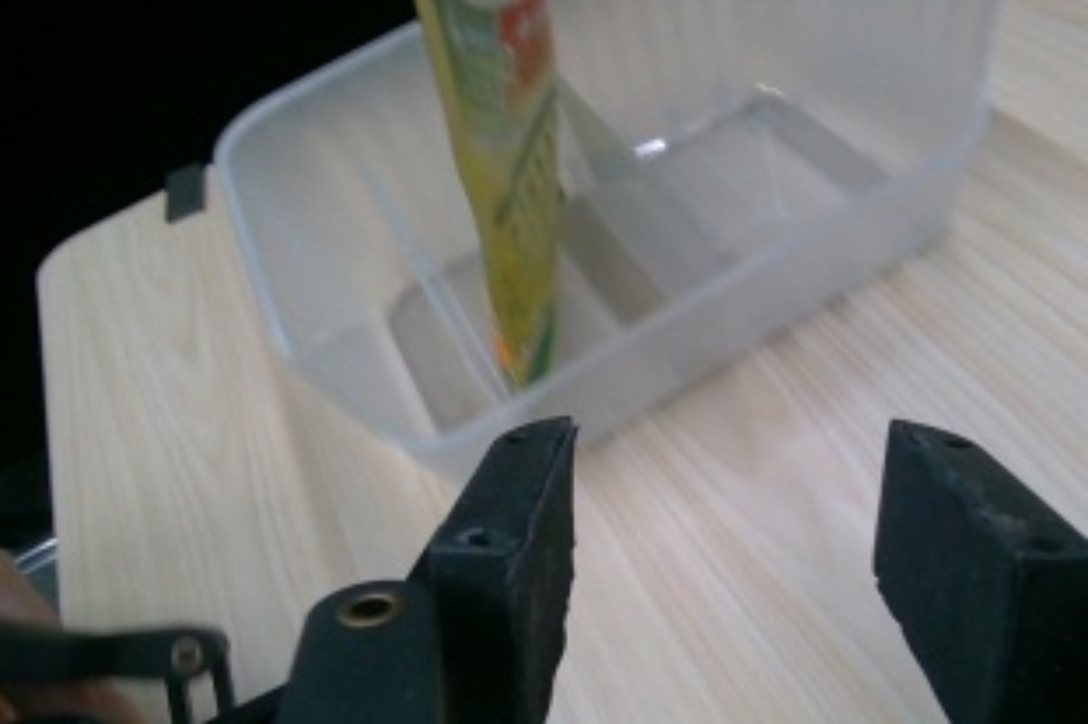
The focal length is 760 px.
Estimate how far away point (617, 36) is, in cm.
30.8
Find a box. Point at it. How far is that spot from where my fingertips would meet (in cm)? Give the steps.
Where the fingertips would meet: at (714, 464), depth ≈ 11.2 cm
Box: at (774, 120), depth ≈ 34.4 cm
Forward = object depth - fingertip depth = 34.4 - 11.2 = 23.2 cm
Right of the fingertips ≈ 4.6 cm
Down from the fingertips ≈ -14.2 cm
Distance = √(forward² + right² + down²) = √(23.2² + 4.6² + (-14.2)²) = 27.6 cm
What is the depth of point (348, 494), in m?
0.281
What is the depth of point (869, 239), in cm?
25.9
